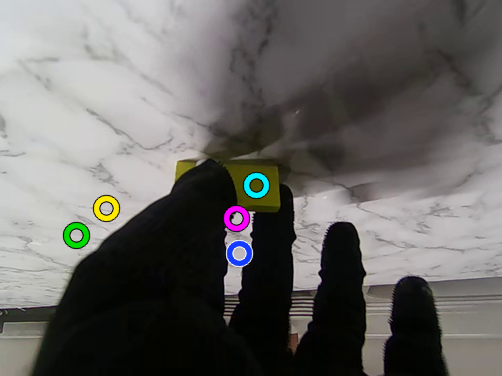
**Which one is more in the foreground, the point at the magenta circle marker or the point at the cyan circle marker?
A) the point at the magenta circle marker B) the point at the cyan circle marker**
B

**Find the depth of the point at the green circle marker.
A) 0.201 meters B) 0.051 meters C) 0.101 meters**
A

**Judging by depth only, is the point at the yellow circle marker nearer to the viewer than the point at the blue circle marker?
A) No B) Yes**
B

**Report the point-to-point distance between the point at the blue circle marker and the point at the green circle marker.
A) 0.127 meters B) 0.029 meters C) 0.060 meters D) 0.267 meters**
A

